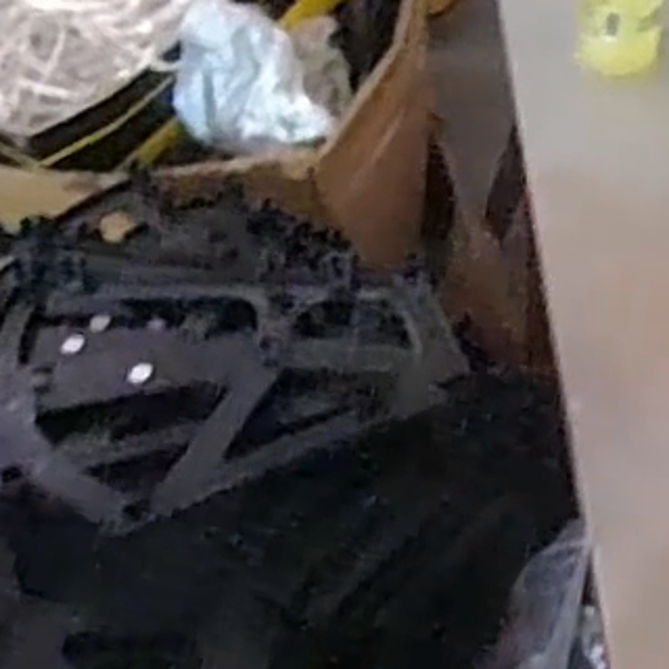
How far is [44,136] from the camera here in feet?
2.66

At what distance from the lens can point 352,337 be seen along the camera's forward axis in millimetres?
670

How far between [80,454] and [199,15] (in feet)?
1.18

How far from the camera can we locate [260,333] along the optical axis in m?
0.68

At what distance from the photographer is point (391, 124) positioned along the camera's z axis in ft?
2.93

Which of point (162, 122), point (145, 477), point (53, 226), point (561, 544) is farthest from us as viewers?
point (162, 122)

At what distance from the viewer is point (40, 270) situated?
0.74 meters

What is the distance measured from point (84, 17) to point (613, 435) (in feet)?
1.56

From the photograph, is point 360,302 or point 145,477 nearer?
point 145,477

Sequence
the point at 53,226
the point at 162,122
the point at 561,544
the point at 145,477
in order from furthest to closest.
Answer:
the point at 162,122
the point at 53,226
the point at 561,544
the point at 145,477

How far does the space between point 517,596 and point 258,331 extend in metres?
0.21

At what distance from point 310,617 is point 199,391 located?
0.425 feet

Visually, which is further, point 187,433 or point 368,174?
point 368,174

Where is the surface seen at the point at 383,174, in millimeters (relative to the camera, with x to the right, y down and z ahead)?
(37, -121, 902)

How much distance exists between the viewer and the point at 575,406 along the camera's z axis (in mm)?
691

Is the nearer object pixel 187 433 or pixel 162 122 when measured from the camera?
pixel 187 433

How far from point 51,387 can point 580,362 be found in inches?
11.84

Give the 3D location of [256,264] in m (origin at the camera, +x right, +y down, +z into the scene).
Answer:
(-0.047, -0.043, 0.744)

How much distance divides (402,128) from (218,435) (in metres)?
0.38

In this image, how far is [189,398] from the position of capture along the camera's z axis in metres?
0.64

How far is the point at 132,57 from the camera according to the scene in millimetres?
834

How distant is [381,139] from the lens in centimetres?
88.6

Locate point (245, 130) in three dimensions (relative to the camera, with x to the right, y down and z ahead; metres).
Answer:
(-0.063, -0.146, 0.863)
